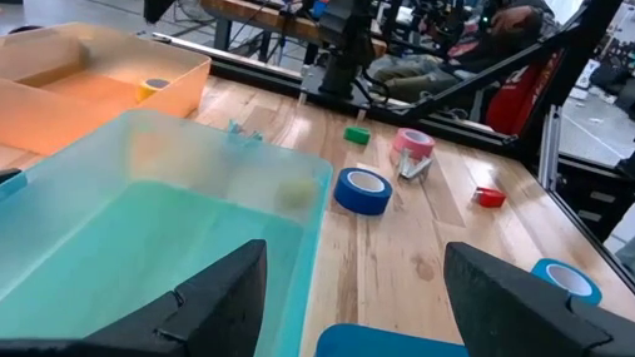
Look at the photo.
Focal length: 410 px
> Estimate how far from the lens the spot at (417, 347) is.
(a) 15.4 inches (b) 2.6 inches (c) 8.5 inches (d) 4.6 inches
(c)
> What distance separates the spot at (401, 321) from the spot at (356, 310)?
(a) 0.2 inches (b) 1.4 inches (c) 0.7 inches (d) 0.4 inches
(b)
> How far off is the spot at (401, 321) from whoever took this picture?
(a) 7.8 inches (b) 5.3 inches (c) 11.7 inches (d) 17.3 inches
(c)
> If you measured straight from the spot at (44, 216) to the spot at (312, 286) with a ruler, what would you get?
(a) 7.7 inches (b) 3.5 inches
(a)
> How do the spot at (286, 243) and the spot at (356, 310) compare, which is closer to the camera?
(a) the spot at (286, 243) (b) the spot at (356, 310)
(b)
